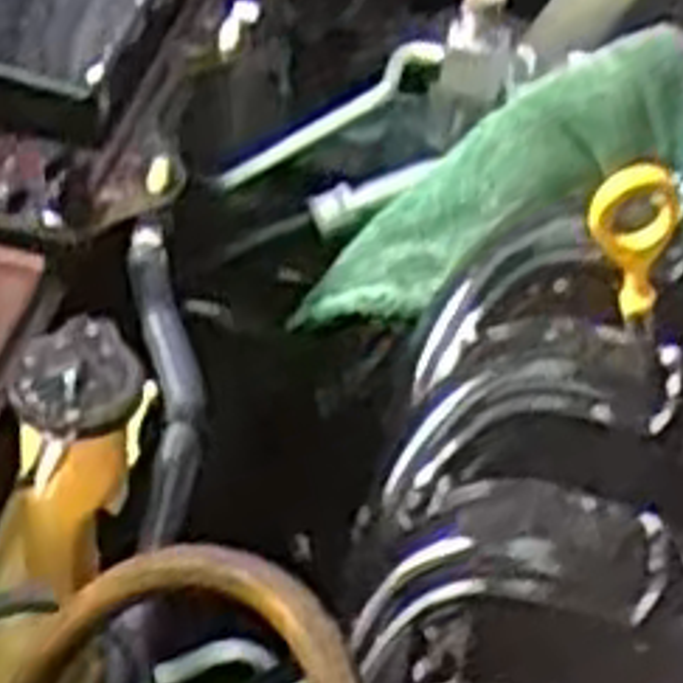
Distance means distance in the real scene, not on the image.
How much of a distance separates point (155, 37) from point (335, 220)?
0.486ft

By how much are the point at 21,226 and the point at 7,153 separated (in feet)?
0.110

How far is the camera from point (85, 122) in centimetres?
65.4

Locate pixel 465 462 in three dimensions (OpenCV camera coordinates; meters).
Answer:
(0.041, 0.040, 0.590)

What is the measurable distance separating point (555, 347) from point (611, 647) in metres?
0.125

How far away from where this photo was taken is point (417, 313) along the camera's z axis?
688 mm

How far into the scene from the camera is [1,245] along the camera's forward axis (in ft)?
2.026

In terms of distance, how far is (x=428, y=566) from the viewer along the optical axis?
1.791ft

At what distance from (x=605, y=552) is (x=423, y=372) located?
0.367ft

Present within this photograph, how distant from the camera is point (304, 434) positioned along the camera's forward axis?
838mm

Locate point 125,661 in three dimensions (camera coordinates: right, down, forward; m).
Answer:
(-0.069, 0.101, 0.561)

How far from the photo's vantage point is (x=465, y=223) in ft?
2.282

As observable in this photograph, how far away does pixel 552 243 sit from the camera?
647 millimetres

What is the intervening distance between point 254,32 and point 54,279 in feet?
0.643

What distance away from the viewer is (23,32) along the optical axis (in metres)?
0.717

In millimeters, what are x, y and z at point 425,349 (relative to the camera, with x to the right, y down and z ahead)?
(31, 3, 650)

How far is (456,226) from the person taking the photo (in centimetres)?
69.7

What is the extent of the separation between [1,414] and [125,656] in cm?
8.6
